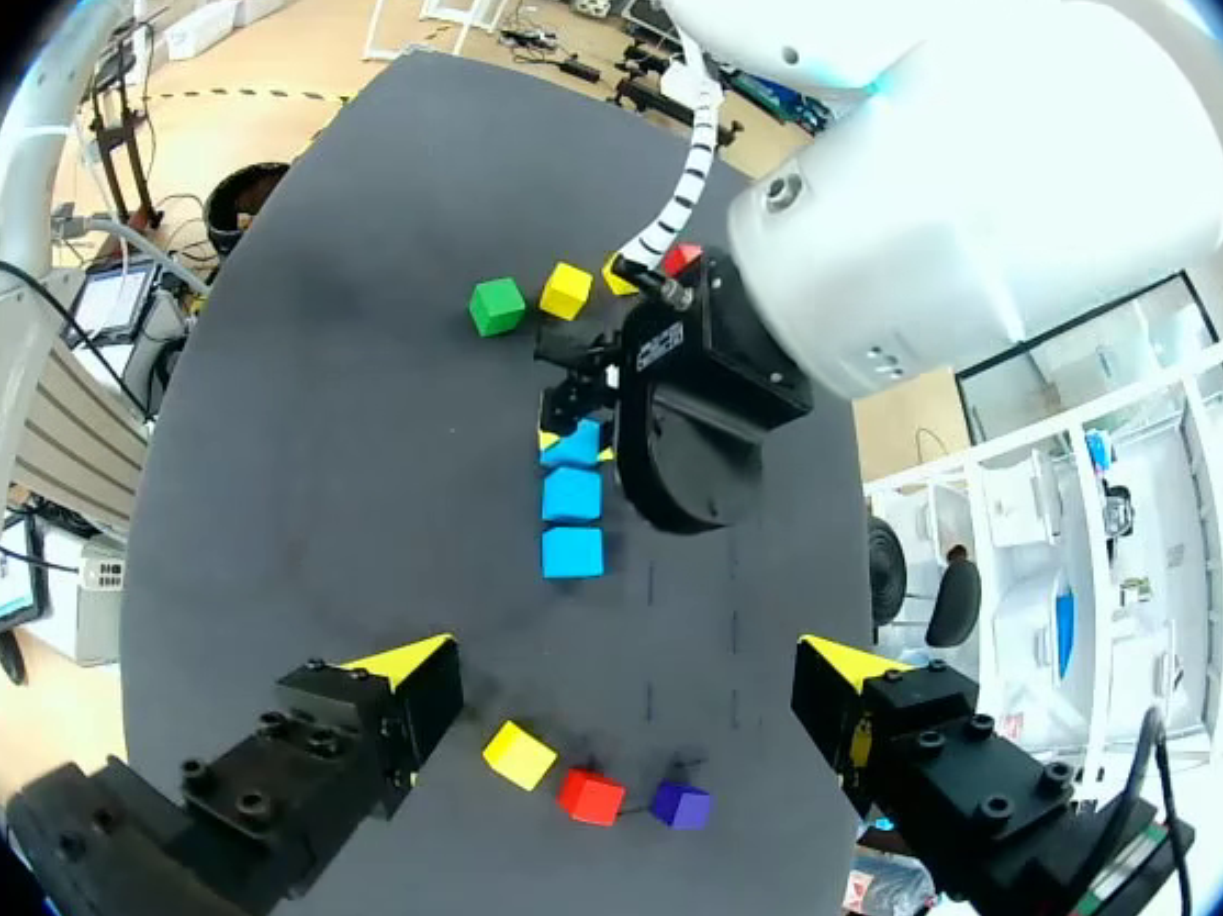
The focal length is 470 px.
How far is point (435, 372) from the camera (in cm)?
29.9
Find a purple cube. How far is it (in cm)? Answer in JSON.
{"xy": [681, 805], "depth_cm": 27.2}
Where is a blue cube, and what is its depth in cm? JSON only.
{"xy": [569, 545], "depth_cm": 28.8}
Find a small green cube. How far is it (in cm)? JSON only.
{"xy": [495, 308], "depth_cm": 30.2}
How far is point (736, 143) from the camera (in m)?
2.298
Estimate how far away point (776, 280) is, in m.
0.132
